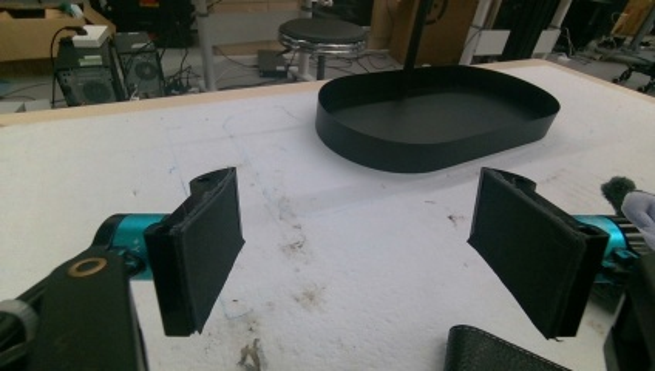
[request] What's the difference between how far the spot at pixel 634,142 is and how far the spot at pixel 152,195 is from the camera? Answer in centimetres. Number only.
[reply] 14.5
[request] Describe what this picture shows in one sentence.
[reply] A robot gripper's two open fingers are held over a stained white table with a black rounded tray on it, in a cluttered room with a stool and cables in the background.
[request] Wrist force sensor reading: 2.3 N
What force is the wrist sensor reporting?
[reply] 2.3 N
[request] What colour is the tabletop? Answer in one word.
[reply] White
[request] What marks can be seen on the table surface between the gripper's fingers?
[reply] There are scattered brownish smudges and scuffs on the surface.
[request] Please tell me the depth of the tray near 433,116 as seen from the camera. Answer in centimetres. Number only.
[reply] 39.3
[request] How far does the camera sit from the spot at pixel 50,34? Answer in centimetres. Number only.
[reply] 171.7
